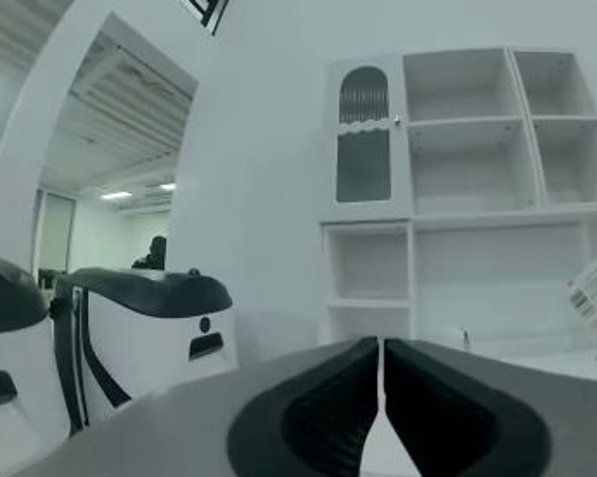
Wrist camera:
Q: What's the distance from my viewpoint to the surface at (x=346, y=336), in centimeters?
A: 99.8 centimeters
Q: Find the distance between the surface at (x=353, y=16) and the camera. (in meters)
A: 1.145 meters
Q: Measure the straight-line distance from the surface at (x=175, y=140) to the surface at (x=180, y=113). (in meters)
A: 0.646 meters
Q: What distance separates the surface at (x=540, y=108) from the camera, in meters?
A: 0.652 meters
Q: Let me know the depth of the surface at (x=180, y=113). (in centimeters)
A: 243.4 centimeters
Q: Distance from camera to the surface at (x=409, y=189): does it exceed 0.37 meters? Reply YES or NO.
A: YES
